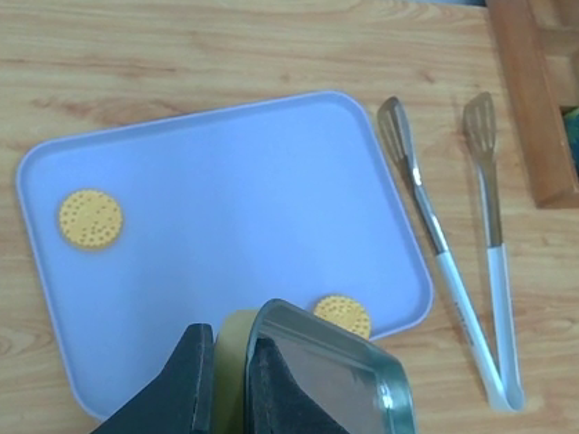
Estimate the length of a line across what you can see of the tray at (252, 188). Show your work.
Real span ≈ 30.9 cm
Opposite edges: (44, 289), (393, 186)
Apparent span = √((393 - 44)² + (289 - 186)²) = 364 px
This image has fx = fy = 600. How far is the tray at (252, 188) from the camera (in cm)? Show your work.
Distance from the camera = focal length × real span / apparent span = 600 × 30.9 / 364 = 50.9 cm
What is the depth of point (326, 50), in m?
0.562
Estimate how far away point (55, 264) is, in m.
0.446
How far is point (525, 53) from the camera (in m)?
0.583
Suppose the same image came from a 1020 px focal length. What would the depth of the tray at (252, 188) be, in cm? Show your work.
Distance from the camera = focal length × real span / apparent span = 1020 × 30.9 / 364 = 86.6 cm
